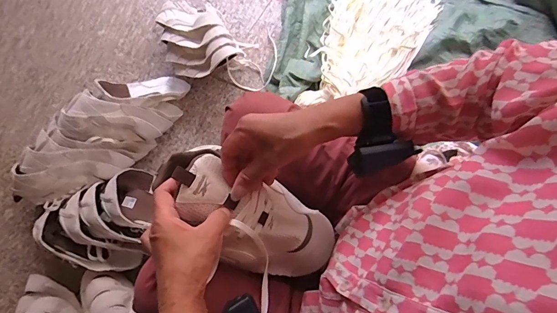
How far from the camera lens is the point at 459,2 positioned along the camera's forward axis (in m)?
1.081

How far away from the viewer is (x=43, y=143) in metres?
0.768

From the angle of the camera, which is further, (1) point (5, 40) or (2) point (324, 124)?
(1) point (5, 40)

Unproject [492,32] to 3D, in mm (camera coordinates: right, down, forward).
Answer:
(622, -360, 1001)

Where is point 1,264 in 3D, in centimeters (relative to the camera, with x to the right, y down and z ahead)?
(-65.8, 25.7, 81.9)

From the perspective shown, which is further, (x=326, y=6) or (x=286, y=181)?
(x=326, y=6)

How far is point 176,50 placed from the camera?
839 mm

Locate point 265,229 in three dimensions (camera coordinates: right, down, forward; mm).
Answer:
(-16, 90, 427)

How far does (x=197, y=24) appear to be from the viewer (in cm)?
82.0

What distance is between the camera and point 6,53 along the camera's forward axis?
3.122 ft

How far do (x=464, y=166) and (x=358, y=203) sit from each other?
191mm

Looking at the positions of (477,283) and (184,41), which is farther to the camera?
(184,41)

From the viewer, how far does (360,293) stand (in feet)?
1.024

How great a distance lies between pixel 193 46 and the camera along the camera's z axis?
817 mm

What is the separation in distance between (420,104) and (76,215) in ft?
2.339

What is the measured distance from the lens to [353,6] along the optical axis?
3.202ft

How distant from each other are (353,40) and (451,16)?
1.139ft

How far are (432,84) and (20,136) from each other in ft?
3.264

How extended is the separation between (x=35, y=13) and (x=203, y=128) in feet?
1.993

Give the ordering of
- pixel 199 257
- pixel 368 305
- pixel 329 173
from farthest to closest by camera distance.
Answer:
1. pixel 329 173
2. pixel 199 257
3. pixel 368 305

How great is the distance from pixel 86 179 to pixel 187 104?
31.0 cm

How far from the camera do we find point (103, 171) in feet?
2.589

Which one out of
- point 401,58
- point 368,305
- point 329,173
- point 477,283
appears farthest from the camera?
point 401,58
